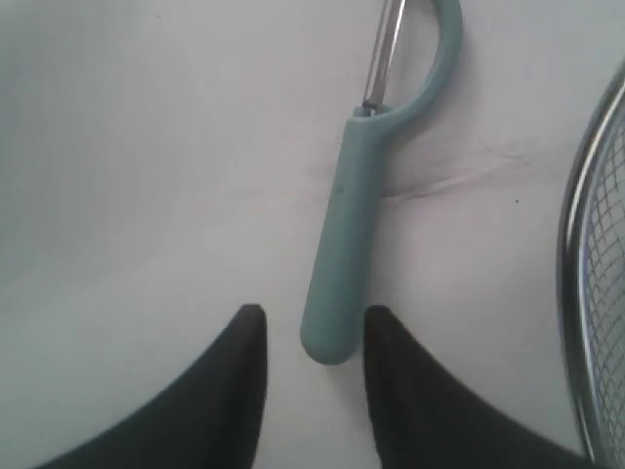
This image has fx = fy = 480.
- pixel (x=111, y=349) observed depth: 8.8 in
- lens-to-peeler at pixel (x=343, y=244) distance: 7.2 in
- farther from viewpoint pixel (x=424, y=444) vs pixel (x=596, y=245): Pixel (x=596, y=245)
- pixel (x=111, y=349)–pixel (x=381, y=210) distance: 5.5 in
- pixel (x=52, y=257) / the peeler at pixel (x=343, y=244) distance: 5.4 in
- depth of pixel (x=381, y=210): 7.6 in
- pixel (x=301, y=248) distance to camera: 8.0 in
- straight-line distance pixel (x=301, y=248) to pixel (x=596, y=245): 4.4 in
